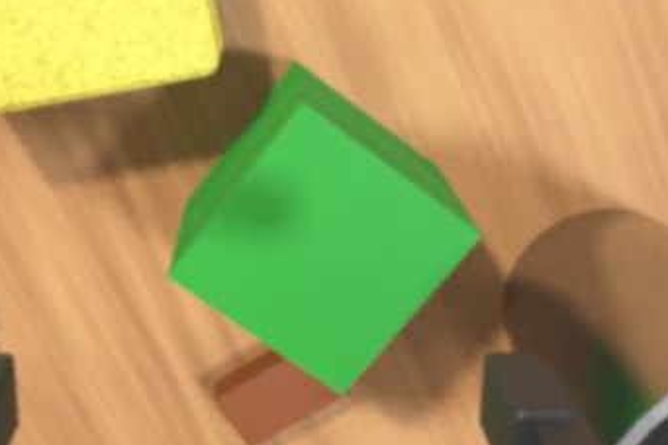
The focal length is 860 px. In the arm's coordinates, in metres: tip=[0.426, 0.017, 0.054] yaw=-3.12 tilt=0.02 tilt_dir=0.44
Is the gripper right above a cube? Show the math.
Cube: at (320, 230)
Going straight down, the gripper lands at: (255, 234)
Error right in the picture ≈ 0.015 m
Error up in the picture ≈ 0.001 m
Picture right, in the arm's axes = (cos(yaw), sin(yaw)) = (cos(-3.12), sin(-3.12)) = (-1.000, -0.022)
Picture up, in the arm's axes = (-sin(yaw), cos(yaw)) = (0.022, -1.000)
Move = error right × picture right + error up × picture up = 0.015 × (-1.000, -0.022) + 0.001 × (0.022, -1.000) = (-0.015, -0.001) m
Goal = tip + move = (0.426, 0.017) + (-0.015, -0.001) = (0.411, 0.016) m
Length of the move = √((-0.015)² + (-0.001)²) = 0.015 m
Lined up (within 0.02 m)? 0.015 < 0.02, so yes
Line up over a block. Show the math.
Block: at (269, 396)
Going straight down, the gripper lands at: (255, 234)
Error right in the picture ≈ 0.005 m
Error up in the picture ≈ -0.067 m
Picture right, in the arm's axes = (cos(yaw), sin(yaw)) = (cos(-3.12), sin(-3.12)) = (-1.000, -0.022)
Picture up, in the arm's axes = (-sin(yaw), cos(yaw)) = (0.022, -1.000)
Move = error right × picture right + error up × picture up = 0.005 × (-1.000, -0.022) + (-0.067) × (0.022, -1.000) = (-0.006, 0.067) m
Goal = tip + move = (0.426, 0.017) + (-0.006, 0.067) = (0.420, 0.084) m
Length of the move = √((-0.006)² + 0.067²) = 0.067 m
Lined up before moving (within 0.02 m)? 0.067 ≥ 0.02, so no
